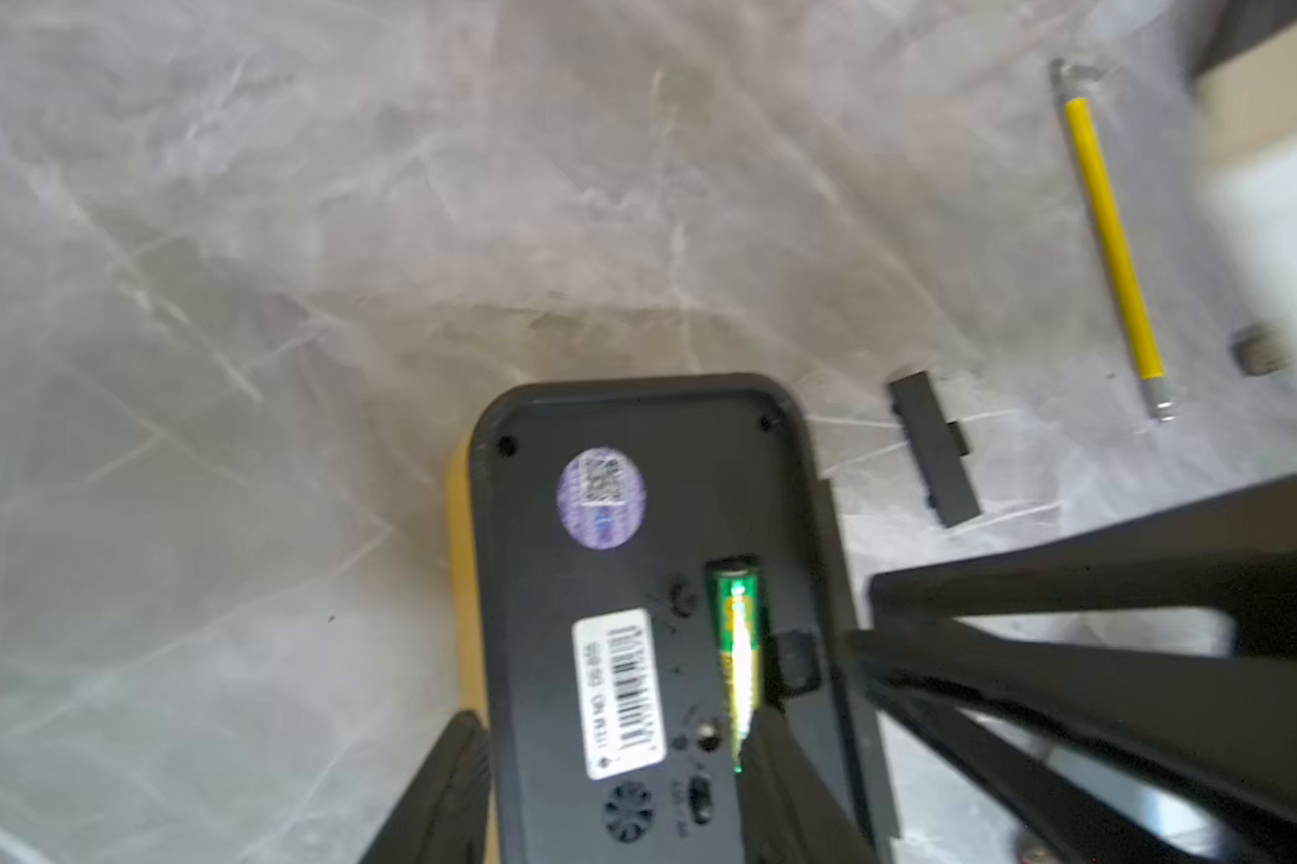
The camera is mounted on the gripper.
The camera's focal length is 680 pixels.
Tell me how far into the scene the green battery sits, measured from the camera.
Approx. 17.4 cm
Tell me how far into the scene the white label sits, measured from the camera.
Approx. 15.8 cm
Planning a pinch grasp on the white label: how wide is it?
Approx. 1.9 cm
